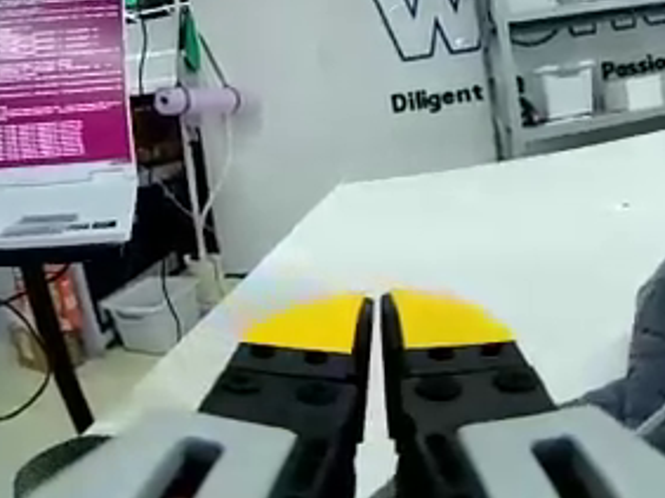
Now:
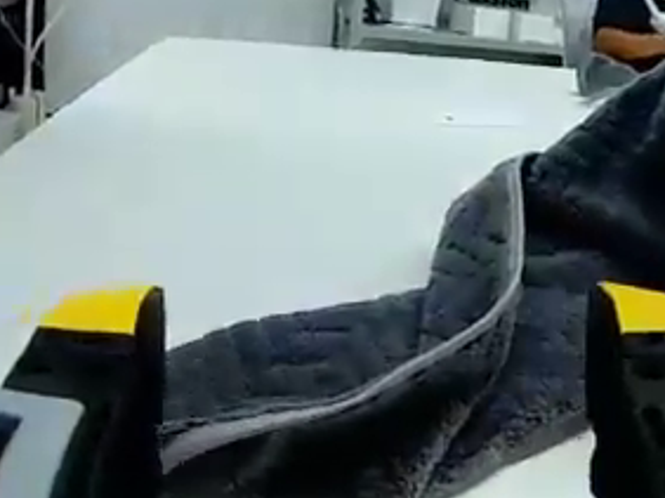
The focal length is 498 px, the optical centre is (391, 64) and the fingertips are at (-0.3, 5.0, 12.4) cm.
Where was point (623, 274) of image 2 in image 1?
out of view
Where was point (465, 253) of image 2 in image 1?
[658, 335]
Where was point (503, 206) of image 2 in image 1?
out of view
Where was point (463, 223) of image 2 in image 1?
[653, 307]
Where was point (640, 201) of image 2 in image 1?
out of view
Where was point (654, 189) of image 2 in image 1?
out of view
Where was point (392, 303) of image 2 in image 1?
[596, 397]
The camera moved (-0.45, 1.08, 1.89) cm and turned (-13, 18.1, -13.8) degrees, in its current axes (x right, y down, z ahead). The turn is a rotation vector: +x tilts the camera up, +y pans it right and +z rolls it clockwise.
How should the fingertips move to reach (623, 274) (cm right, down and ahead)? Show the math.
In image 1: out of view, so can't triangulate
Depth by eye ~ 23.7 cm
Right of the camera ~ 12.9 cm
Down from the camera ~ 11.7 cm
From the fingertips = (right, down, depth) - fingertips = (12.9, 11.7, 23.7) - (-0.3, 5.0, 12.4) = (13.2, 6.7, 11.3) cm
Between the fingers? no
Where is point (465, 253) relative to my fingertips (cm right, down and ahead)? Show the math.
In image 1: (658, 335)
Lens distortion: too large to triangulate
Depth by eye ~ 23.4 cm
Right of the camera ~ 3.7 cm
Down from the camera ~ 9.4 cm
From the fingertips = (right, down, depth) - fingertips = (3.7, 9.4, 23.4) - (-0.3, 5.0, 12.4) = (4.0, 4.4, 11.0) cm
Between the fingers? no
